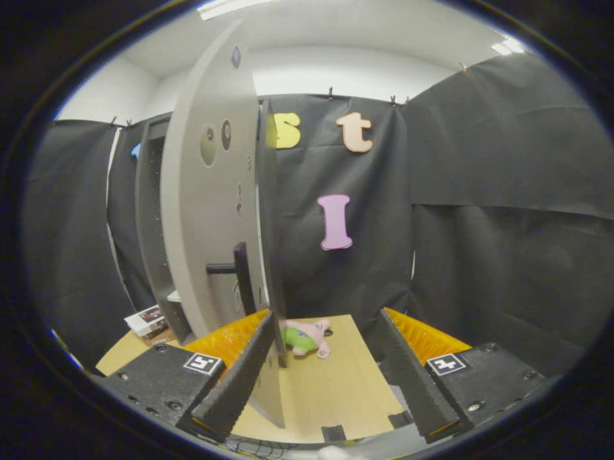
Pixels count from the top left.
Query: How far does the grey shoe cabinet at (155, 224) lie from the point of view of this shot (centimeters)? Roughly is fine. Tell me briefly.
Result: 53 cm.
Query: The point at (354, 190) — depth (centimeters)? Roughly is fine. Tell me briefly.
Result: It's roughly 107 cm from the lens.
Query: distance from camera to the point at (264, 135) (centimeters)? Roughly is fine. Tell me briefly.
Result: I'd estimate 46 cm.
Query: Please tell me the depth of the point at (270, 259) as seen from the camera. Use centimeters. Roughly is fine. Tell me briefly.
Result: About 52 cm.
